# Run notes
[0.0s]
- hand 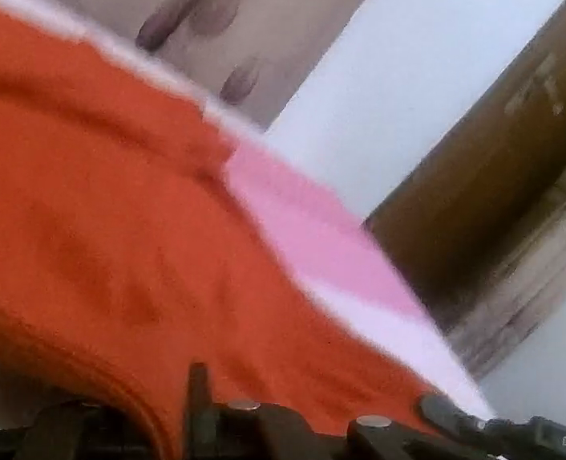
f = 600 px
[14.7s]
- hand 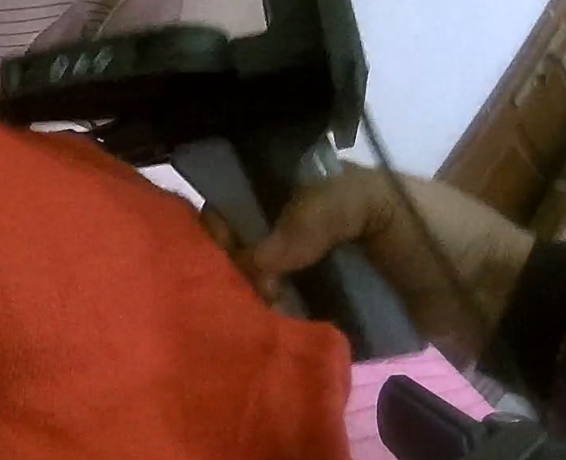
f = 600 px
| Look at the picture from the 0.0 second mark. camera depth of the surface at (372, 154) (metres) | 1.093 |
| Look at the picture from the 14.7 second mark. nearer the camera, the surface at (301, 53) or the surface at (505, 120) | surface at (301, 53) |
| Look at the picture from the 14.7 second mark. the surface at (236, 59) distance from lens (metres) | 0.209 |
